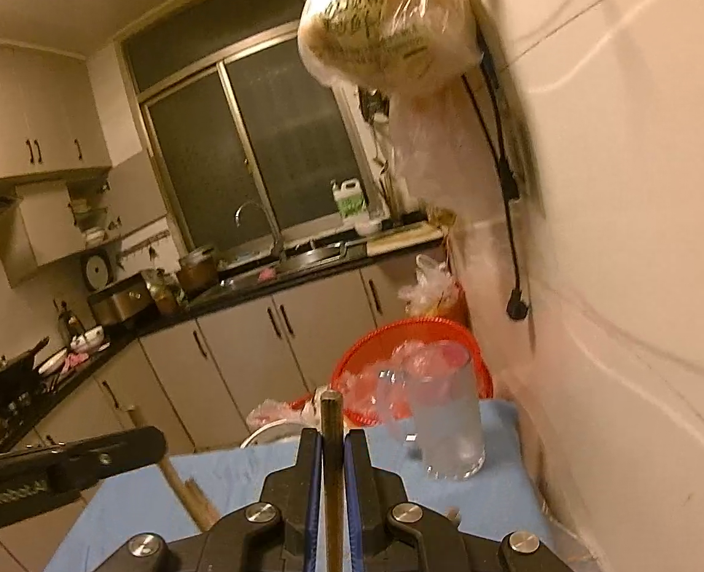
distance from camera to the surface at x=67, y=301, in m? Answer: Around 1.710 metres.
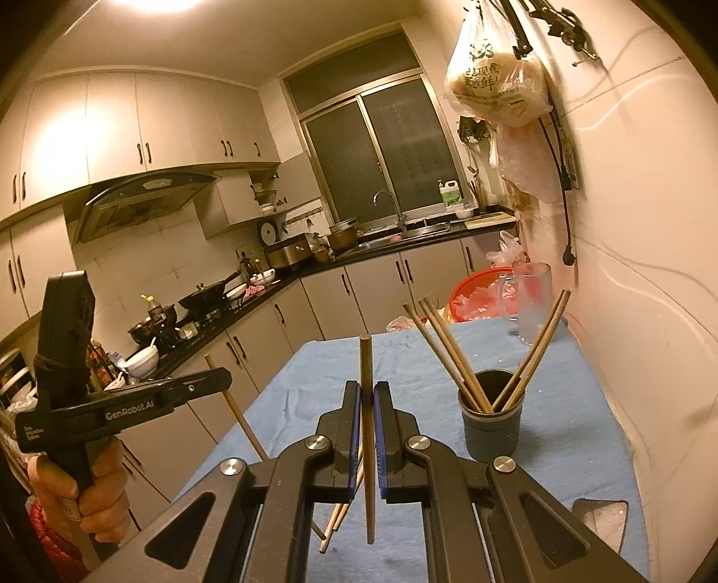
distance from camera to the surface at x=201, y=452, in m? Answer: Around 0.988 metres.
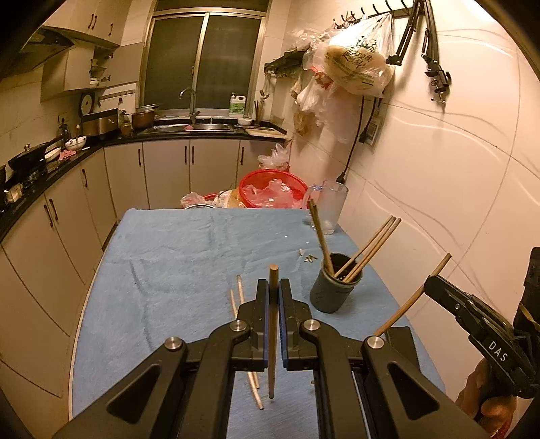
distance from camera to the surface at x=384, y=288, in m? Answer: Around 0.468 metres.
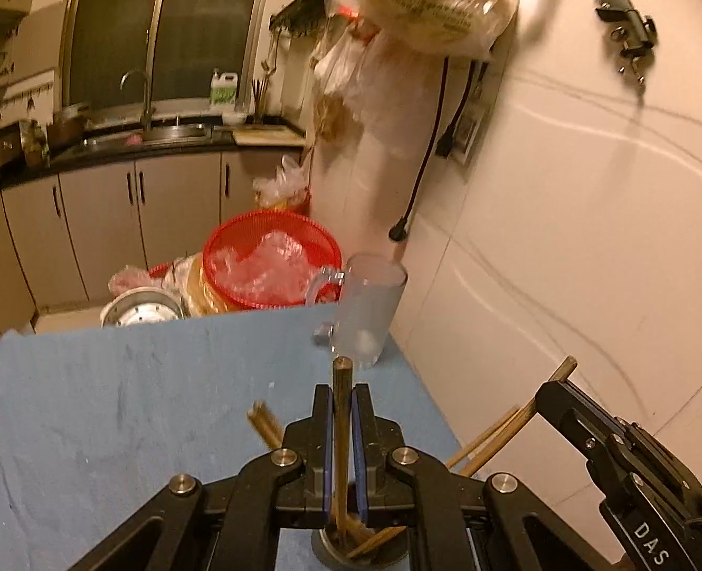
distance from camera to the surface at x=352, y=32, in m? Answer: Around 0.568 metres.
